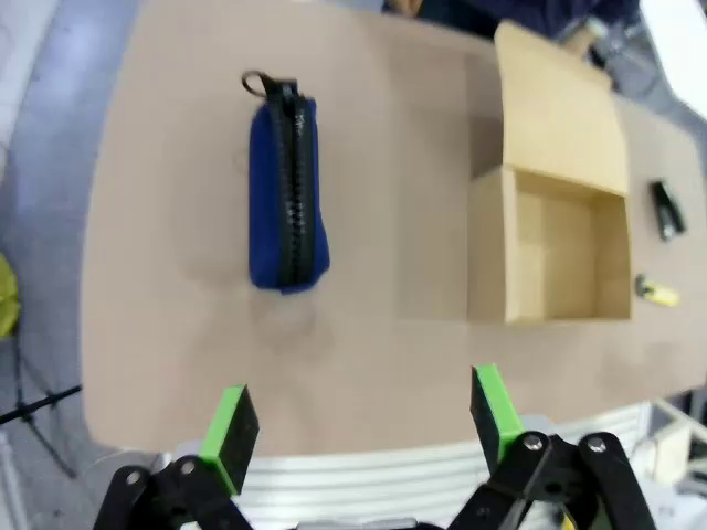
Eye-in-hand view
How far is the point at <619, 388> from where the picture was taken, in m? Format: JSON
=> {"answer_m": 0.585}
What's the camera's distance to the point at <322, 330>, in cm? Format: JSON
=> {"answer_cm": 46.7}
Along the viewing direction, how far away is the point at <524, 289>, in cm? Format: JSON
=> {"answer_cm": 54.2}
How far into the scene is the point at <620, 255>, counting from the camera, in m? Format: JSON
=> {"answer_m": 0.522}
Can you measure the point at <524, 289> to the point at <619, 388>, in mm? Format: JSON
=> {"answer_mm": 296}
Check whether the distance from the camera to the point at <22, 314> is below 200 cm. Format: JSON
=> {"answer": true}
